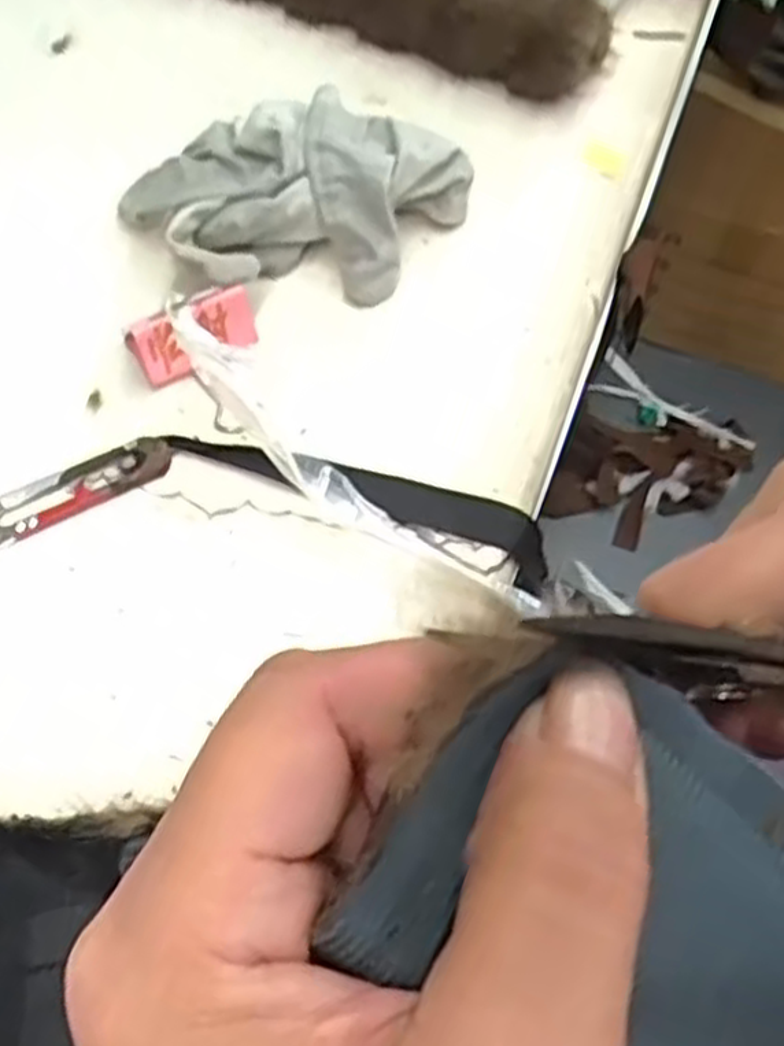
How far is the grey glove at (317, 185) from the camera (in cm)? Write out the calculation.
Opposite edges: (119, 202), (469, 202)
Actual size ≈ 15.3 cm
Apparent size = 469 - 119 = 350 px
Focal length ≈ 960 px
Distance from the camera = focal length · actual size / apparent size = 960 · 15.3 / 350 = 42.0 cm
